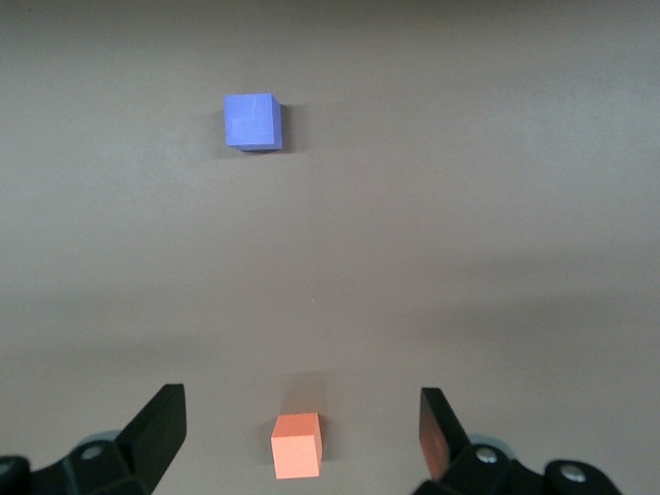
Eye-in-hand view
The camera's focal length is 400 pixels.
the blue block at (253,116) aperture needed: 6.8 cm
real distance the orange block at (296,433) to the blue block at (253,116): 42.7 cm
